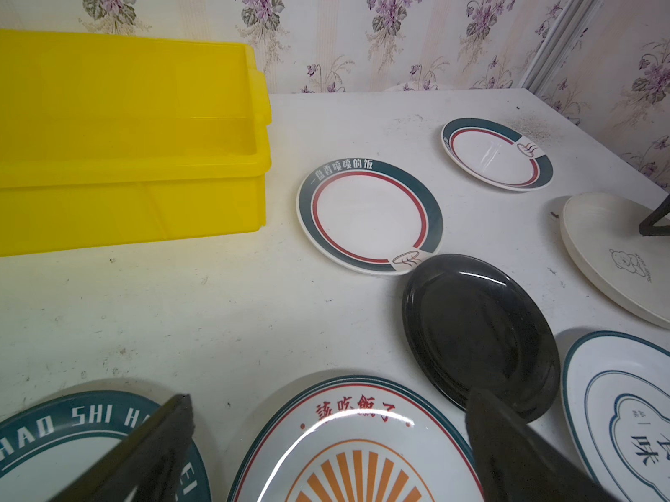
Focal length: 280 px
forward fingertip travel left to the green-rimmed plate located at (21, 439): 0.05 meters
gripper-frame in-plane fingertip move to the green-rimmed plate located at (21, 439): Left 0.20 meters / down 0.10 meters
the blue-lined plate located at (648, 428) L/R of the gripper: Right
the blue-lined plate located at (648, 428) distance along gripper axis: 0.09 meters
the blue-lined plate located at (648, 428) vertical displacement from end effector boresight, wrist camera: Down 0.16 meters
